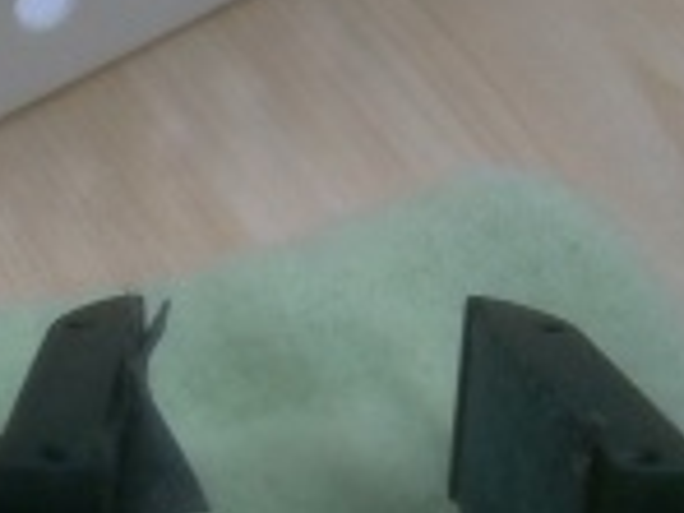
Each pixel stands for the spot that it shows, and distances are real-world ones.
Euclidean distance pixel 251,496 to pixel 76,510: 0.05 m
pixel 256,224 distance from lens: 0.15 m
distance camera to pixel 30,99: 0.16 m
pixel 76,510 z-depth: 0.07 m
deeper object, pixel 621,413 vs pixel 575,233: pixel 575,233
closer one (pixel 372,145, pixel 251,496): pixel 251,496
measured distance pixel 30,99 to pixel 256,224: 0.04 m
